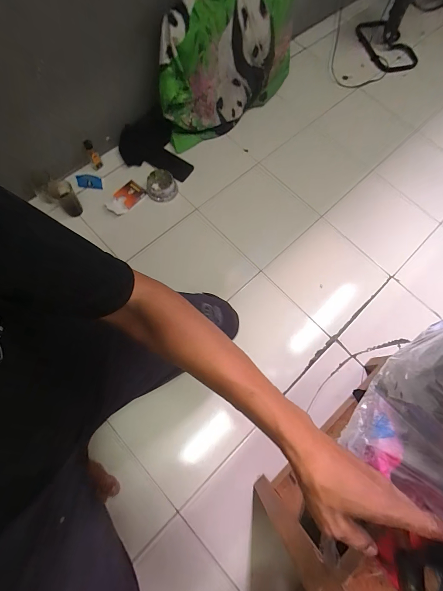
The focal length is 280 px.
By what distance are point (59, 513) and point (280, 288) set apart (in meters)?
0.711

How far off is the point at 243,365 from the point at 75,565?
1.359ft

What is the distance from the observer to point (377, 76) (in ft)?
3.699

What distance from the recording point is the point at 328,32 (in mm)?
1201

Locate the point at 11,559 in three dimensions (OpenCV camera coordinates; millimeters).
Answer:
(-281, 354, 381)

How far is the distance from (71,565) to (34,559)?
5.4cm

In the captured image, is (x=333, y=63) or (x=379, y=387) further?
(x=333, y=63)

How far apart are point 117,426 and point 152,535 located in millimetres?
256

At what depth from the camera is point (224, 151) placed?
101.5 cm

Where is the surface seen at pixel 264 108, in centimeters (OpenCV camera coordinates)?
(15.9, -70.0, 106.1)

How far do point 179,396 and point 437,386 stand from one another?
57.7cm

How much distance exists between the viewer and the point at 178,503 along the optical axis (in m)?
0.687

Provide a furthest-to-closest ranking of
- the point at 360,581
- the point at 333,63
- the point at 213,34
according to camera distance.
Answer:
the point at 333,63 > the point at 213,34 > the point at 360,581

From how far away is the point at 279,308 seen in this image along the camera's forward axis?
0.868m

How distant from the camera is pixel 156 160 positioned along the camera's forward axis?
99.7cm

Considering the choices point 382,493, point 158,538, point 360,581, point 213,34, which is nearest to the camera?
point 382,493

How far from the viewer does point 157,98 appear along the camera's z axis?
881 millimetres

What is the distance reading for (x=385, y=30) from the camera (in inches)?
43.50

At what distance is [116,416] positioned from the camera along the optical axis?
0.716 metres

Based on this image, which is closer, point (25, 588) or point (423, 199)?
point (25, 588)

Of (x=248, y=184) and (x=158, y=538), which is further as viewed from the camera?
(x=248, y=184)

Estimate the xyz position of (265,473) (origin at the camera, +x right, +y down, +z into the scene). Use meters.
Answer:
(0.111, 0.444, 0.709)

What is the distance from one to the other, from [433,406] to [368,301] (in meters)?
0.616
